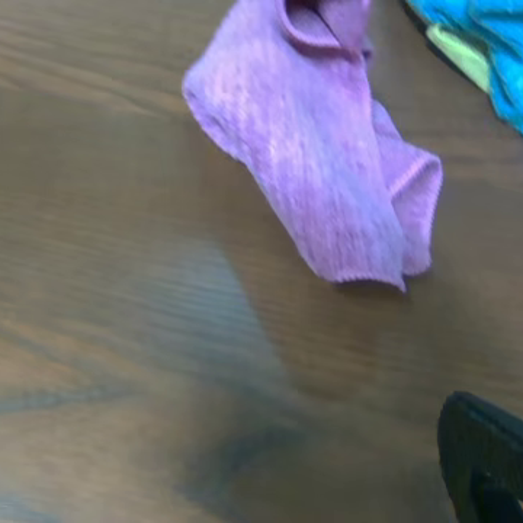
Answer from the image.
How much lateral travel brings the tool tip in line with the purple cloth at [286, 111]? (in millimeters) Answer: right: 42 mm
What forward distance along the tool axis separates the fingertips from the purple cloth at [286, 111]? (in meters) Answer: 0.17 m
